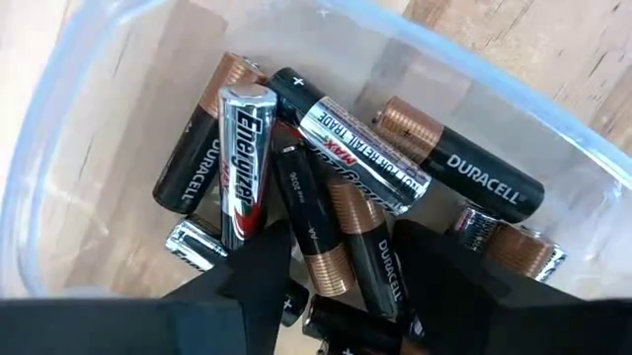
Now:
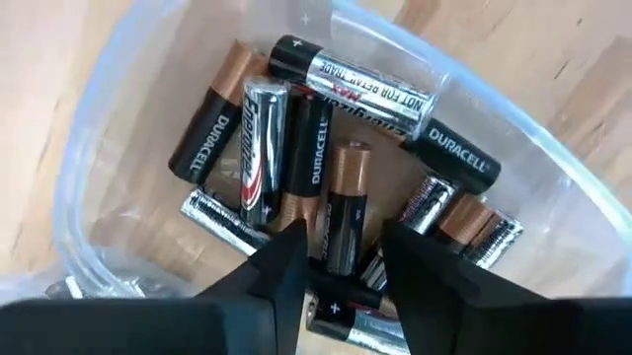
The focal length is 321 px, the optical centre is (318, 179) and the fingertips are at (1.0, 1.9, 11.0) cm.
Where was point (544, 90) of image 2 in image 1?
[579, 90]
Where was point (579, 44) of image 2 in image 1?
[616, 36]
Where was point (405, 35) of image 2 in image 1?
[416, 29]
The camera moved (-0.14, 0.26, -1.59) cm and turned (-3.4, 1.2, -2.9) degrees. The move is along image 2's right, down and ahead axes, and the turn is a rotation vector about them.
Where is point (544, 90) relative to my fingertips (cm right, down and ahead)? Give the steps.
In image 1: (579, 90)
Lens distortion: small
With the camera's turn undone = (579, 90) rotated by (3.4, -1.2, 2.9) degrees = (577, 84)
Disparity in x = 577 - 544 = 33 px
Pixels from centre = 577 - 318 = 259 px
Depth = (focal length · move right - pixels from centre · move ahead) / disparity = (321 · (-0.14) - 259 · (-1.59)) / 33 = (-44.94 - (-411.81)) / 33 = 366.87 / 33 = 11.1 cm
Right of the camera ≈ 8.0 cm
Down from the camera ≈ -3.2 cm
Offset = (right, down, depth) - fingertips = (8.0, -3.2, 11.1) - (1.0, 1.9, 11.0) = (7.0, -5.1, 0.1) cm
Is that point where the fingertips would close? no
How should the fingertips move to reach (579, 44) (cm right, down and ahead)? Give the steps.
In image 1: (616, 36)
Lens distortion: small
With the camera's turn undone = (616, 36) rotated by (3.4, -1.2, 2.9) degrees = (619, 31)
Disparity in x = 619 - 579 = 40 px
Pixels from centre = 619 - 318 = 301 px
Depth = (focal length · move right - pixels from centre · move ahead) / disparity = (321 · (-0.14) - 301 · (-1.59)) / 40 = (-44.94 - (-478.59)) / 40 = 433.65 / 40 = 10.8 cm
Right of the camera = (x - centre x) · depth / focal length = (579 - 318) · 10.8 / 321 = 8.8 cm
Down from the camera = (y - centre y) · depth / focal length = (44 - 179) · 10.8 / 321 = -4.5 cm
Offset = (right, down, depth) - fingertips = (8.8, -4.5, 10.8) - (1.0, 1.9, 11.0) = (7.8, -6.4, -0.2) cm
Is that point where the fingertips would close? no
